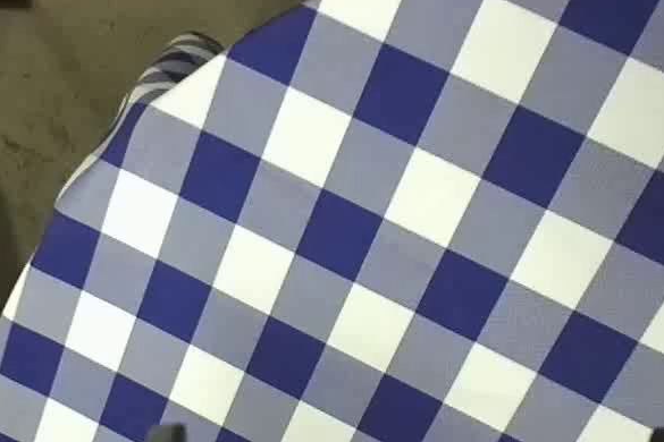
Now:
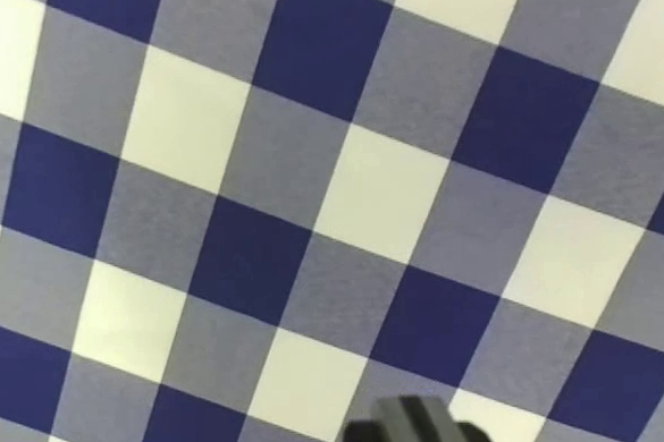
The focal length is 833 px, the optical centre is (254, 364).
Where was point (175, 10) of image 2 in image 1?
[574, 192]
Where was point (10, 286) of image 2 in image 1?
[416, 355]
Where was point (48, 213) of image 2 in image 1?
[454, 310]
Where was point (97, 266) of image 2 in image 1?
[480, 349]
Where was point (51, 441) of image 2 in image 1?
out of view
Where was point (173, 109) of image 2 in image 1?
[558, 253]
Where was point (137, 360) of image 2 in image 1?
[494, 416]
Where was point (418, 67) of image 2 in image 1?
out of view
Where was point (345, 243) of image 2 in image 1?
out of view
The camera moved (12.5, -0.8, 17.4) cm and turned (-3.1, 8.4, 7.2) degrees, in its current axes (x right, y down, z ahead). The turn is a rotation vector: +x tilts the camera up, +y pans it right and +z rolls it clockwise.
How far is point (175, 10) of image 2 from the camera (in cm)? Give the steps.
In image 1: (574, 192)
Lens distortion: small
Without the rotation = (574, 192) rotated by (3.1, -8.4, -7.2) degrees = (418, 122)
Shift in x = 418 - 175 = 243 px
Pixels from centre = 418 - 254 = 164 px
Depth = (focal length * move right - pixels from centre * move ahead) / shift = (833 * 12.5 - 164 * 17.4) / 243 = (10412.5 - 2853.6) / 243 = 7558.9 / 243 = 31.1 cm
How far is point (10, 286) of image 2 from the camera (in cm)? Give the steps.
In image 1: (416, 355)
Lens distortion: small
Without the rotation = (416, 355) rotated by (3.1, -8.4, -7.2) degrees = (287, 298)
Shift in x = 287 - 10 = 277 px
Pixels from centre = 287 - 254 = 33 px
Depth = (focal length * move right - pixels from centre * move ahead) / shift = (833 * 12.5 - 33 * 17.4) / 277 = (10412.5 - 574.2) / 277 = 9838.3 / 277 = 35.5 cm
